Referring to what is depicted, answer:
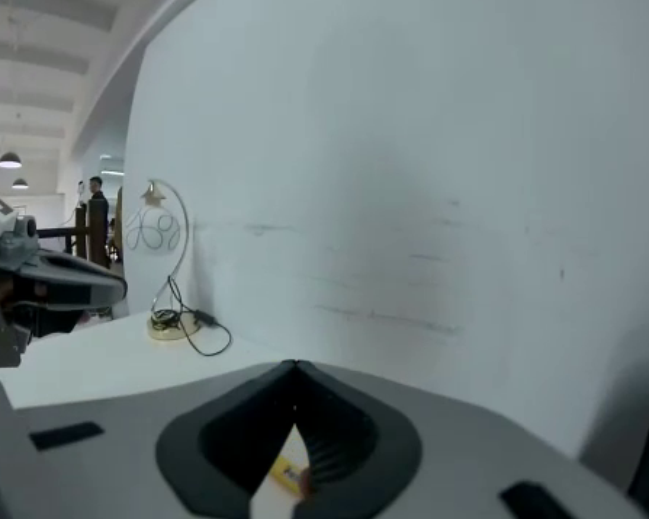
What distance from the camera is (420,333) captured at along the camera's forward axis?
379 millimetres

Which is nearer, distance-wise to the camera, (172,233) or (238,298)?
(172,233)

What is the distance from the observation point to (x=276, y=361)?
473mm

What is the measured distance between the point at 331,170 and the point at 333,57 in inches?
10.45

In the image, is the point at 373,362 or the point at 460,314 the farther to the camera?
the point at 373,362

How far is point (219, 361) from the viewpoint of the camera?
439mm

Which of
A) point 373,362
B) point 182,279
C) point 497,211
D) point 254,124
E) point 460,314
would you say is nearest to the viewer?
point 497,211

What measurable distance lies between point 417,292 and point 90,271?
461mm

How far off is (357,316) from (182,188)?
2.191ft

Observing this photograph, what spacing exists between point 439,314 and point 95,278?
1.563 ft

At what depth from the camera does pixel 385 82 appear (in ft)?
1.139

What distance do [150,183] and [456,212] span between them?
65.9cm

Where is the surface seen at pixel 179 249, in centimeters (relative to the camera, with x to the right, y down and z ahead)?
(-49.1, -3.3, 64.6)

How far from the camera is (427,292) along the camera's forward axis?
0.369 meters

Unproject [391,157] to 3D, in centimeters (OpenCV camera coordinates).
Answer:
(12.2, -17.9, 36.7)

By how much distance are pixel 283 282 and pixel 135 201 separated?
35.66 inches

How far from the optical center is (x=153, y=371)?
0.351 metres

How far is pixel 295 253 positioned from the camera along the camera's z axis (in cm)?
46.4

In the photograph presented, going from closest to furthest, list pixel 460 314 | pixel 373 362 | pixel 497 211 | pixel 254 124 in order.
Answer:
pixel 497 211, pixel 460 314, pixel 373 362, pixel 254 124

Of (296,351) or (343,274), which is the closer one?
(343,274)

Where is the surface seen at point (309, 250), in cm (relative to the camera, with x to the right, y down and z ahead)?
(-3.0, -1.8, 45.0)

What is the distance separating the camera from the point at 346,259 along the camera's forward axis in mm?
421

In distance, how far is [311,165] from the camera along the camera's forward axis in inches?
16.83
